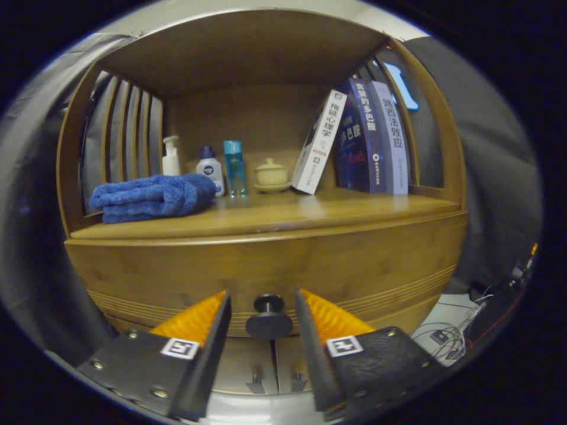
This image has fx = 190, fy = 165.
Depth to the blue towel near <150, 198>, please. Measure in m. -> That's 0.199 m.
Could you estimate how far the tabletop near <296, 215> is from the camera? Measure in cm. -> Its depth is about 18.6 cm.
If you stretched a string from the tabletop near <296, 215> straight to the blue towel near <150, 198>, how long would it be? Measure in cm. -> Estimated: 17.7 cm.
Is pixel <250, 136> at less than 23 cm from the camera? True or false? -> False
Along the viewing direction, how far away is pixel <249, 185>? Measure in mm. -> 505 mm from the camera.
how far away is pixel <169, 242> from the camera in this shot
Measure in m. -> Maybe 0.147 m.
